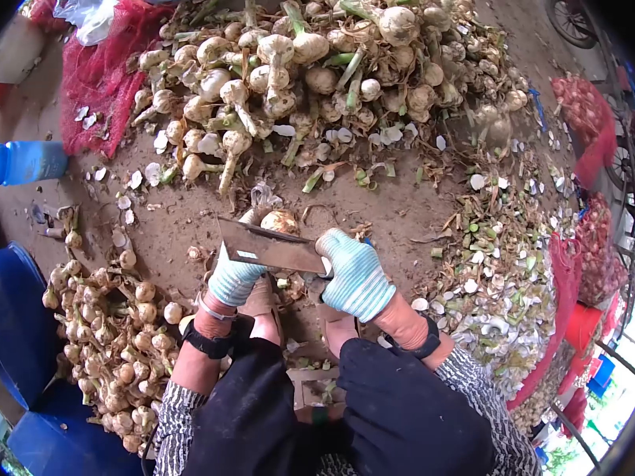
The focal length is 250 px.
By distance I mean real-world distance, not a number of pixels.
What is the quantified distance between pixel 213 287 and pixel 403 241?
0.394m

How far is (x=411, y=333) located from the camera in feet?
0.884

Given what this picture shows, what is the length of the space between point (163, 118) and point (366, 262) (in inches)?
18.67

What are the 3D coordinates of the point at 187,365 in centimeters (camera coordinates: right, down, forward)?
(-16.4, 16.2, 24.8)

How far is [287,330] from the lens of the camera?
518 millimetres

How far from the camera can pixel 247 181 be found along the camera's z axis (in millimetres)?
440

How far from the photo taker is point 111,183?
0.392 m

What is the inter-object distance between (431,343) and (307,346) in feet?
1.123

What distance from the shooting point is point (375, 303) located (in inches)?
10.45

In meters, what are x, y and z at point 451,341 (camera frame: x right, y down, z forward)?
(0.185, 0.137, 0.274)

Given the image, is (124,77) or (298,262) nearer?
(298,262)

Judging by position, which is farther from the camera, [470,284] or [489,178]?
[470,284]

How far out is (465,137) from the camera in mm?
463

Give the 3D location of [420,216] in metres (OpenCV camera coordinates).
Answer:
(0.224, -0.048, 0.497)

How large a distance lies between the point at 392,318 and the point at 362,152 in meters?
0.320

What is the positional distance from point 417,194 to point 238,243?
41.1cm

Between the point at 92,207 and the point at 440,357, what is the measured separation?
0.751m

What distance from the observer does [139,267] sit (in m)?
0.442

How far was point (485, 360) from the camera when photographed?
1.686 ft

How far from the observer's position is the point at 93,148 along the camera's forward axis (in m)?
0.344

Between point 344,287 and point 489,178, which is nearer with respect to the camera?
point 344,287
